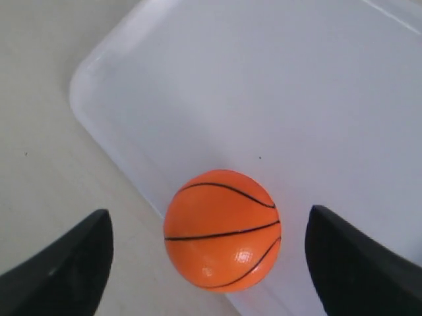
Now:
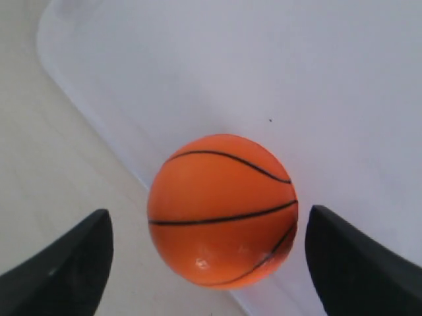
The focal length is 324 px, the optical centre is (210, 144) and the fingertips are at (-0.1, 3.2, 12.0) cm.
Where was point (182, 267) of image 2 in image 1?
[190, 273]
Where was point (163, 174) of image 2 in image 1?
[176, 201]
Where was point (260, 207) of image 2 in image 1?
[251, 226]
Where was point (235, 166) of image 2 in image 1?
[231, 194]
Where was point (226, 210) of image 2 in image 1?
[224, 226]
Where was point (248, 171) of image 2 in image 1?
[241, 198]
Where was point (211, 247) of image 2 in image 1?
[213, 257]
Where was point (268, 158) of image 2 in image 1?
[257, 188]
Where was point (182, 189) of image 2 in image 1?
[191, 212]
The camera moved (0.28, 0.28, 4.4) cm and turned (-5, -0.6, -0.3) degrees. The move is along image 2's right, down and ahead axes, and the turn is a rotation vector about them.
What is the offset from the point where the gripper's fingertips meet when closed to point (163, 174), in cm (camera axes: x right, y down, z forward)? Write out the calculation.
Match in image 1: (176, 201)
Lens distortion: small
Without the rotation = (176, 201) rotated by (5, 0.6, 0.3) degrees = (180, 172)
Disparity in x = 180 − 163 = 17 px
Pixels from centre = 180 − 210 = -30 px
Depth = (focal length × move right − pixels from centre × move ahead) ÷ disparity = (324 × 0.28 − (-30) × 4.4) ÷ 17 = (90.72 − (-132)) ÷ 17 = 222.72 ÷ 17 = 13.1 cm
Right of the camera = (x − centre x) × depth ÷ focal length = (163 − 210) × 13.1 ÷ 324 = -1.9 cm
Down from the camera = (y − centre y) × depth ÷ focal length = (174 − 144) × 13.1 ÷ 324 = 1.2 cm
Offset = (right, down, depth) − fingertips = (-1.9, 1.2, 13.1) − (-0.1, 3.2, 12.0) = (-1.8, -2.0, 1.1) cm
Would the fingertips close on that exact spot? no
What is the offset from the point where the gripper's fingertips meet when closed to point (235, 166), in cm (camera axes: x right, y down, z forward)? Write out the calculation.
Match in image 1: (231, 194)
Lens distortion: small
Without the rotation = (231, 194) rotated by (5, 0.6, 0.3) degrees = (234, 166)
Disparity in x = 234 − 235 = -1 px, too small to triangulate
Depth ≈ 11.9 cm
Right of the camera = (x − centre x) × depth ÷ focal length = (235 − 210) × 11.9 ÷ 324 = 0.9 cm
Down from the camera = (y − centre y) × depth ÷ focal length = (166 − 144) × 11.9 ÷ 324 = 0.8 cm
Offset = (right, down, depth) − fingertips = (0.9, 0.8, 11.9) − (-0.1, 3.2, 12.0) = (1.0, -2.4, -0.1) cm
Would the fingertips close on that exact spot? no
